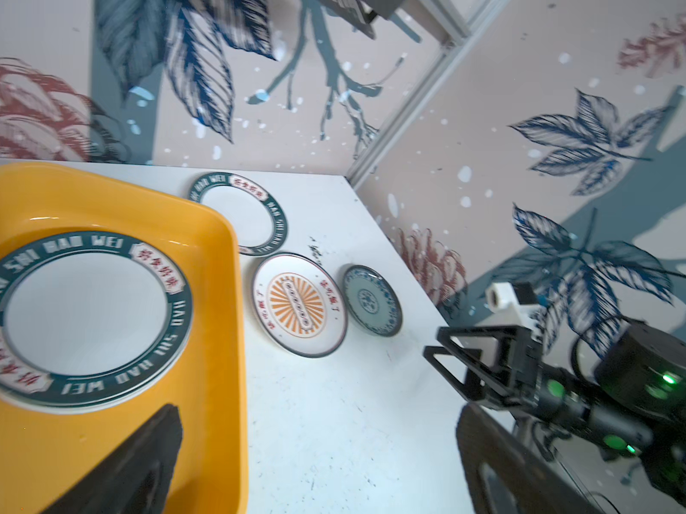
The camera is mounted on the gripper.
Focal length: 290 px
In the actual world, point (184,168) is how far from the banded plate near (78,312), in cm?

30.0 centimetres

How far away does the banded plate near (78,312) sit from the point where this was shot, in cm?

26.9 centimetres

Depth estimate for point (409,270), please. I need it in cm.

77.8 centimetres

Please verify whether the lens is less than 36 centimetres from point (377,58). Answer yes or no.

No

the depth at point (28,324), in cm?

23.9 centimetres

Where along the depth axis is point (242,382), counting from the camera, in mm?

283 millimetres

